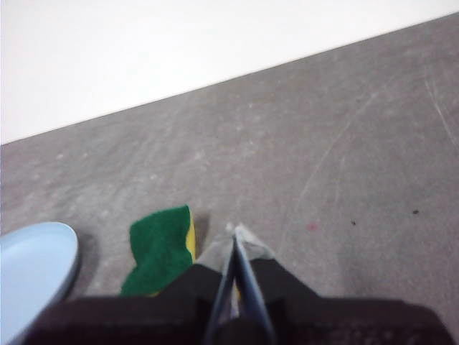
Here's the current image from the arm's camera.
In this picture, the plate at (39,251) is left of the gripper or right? Left
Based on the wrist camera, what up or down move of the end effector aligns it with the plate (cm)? Down by 16.9 centimetres
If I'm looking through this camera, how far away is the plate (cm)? Approximately 40.8 centimetres
